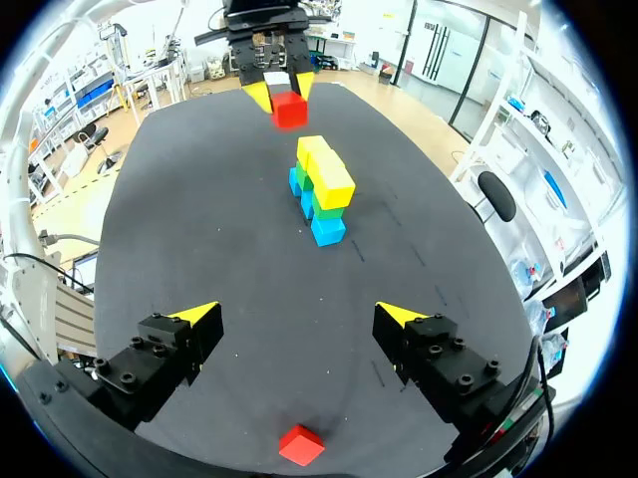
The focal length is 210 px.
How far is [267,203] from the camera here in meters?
0.286

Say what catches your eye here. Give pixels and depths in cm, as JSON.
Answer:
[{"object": "pyramid", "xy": [327, 199], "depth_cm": 20.1}]

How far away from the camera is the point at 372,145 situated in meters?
0.396

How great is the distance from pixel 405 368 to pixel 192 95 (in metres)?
3.069

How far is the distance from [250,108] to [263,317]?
0.478m

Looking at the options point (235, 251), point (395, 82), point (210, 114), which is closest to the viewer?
point (235, 251)

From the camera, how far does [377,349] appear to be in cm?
19.3

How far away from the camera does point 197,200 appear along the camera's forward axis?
0.279 meters

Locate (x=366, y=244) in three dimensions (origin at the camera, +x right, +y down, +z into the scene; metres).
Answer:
(0.078, 0.016, 0.265)

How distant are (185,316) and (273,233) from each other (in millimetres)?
187

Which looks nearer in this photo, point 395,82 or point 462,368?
point 462,368

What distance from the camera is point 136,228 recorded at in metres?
0.242

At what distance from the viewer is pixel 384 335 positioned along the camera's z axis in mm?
85

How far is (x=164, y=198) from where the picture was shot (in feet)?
0.906

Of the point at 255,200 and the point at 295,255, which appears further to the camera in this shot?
the point at 255,200

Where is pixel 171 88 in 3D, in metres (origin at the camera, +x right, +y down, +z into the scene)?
(-1.402, -1.514, 1.474)

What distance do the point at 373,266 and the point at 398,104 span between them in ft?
9.603

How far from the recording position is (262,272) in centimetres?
23.2
